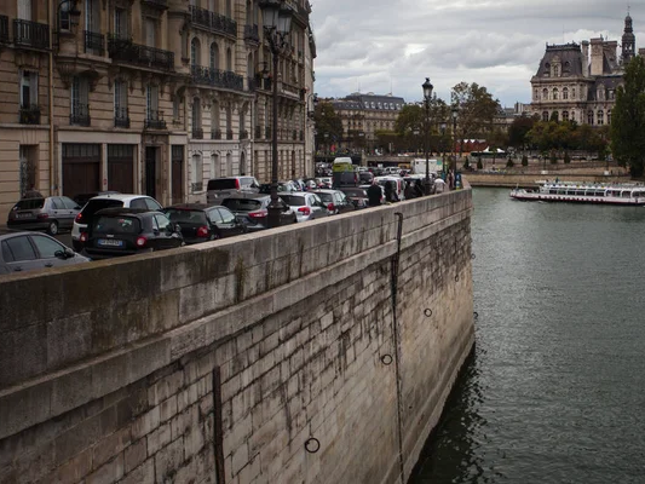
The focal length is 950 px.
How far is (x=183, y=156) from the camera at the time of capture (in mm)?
43738

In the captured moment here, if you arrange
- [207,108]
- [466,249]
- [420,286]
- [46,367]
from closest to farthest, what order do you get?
[46,367] < [420,286] < [466,249] < [207,108]

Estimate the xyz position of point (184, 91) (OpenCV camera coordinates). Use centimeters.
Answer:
(-626, -684, 4327)

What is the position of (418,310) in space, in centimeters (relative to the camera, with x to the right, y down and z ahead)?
(200, 143, 2001)

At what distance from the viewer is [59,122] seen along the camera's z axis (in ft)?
107

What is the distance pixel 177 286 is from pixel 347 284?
6089mm

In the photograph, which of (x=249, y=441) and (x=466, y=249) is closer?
(x=249, y=441)

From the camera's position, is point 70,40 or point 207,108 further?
point 207,108

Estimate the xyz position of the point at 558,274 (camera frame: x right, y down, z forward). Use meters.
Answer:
(10.72, 1.46, 43.42)

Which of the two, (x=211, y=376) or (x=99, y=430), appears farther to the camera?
(x=211, y=376)

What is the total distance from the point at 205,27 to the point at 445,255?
986 inches

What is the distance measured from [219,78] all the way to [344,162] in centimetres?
2073

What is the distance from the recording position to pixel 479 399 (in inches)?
913

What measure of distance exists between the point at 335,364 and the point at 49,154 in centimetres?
2157

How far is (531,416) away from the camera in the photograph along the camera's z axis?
2177cm

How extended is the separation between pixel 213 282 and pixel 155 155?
32760 mm

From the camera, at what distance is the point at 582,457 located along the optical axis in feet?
63.2

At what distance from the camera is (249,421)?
9.75 m

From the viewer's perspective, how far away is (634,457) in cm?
1929

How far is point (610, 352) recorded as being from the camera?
27.7m

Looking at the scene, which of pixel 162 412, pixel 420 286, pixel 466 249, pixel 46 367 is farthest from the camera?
pixel 466 249

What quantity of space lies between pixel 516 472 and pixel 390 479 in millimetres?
3803

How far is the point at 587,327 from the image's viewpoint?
31.4 meters
